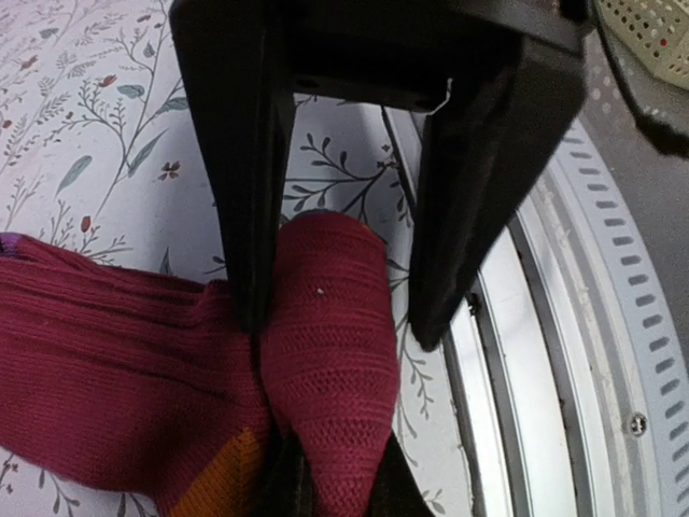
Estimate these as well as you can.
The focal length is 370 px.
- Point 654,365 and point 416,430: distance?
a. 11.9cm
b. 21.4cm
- a. 11.9cm
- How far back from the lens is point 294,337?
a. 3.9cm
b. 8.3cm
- b. 8.3cm
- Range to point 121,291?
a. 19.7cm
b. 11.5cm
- b. 11.5cm
